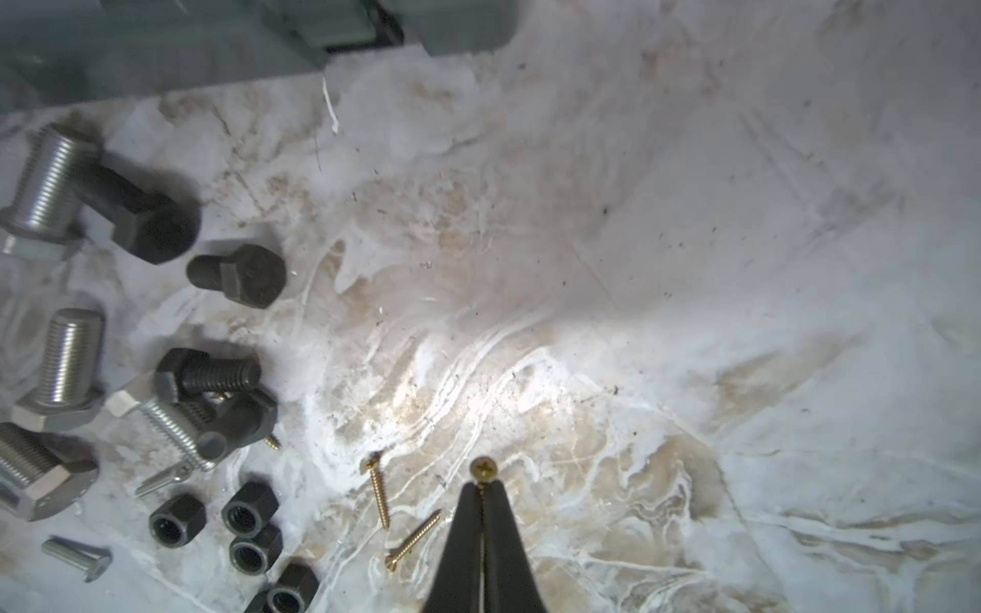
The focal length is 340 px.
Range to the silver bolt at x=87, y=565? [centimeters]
It's about 19.0 centimeters away.

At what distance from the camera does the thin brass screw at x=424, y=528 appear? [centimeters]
It's roughly 17.0 centimeters from the lens.

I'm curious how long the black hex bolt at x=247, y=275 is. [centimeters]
I'd put the black hex bolt at x=247, y=275 at 3.5 centimeters.

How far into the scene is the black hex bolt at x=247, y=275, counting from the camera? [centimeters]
It's roughly 13.1 centimeters from the lens.

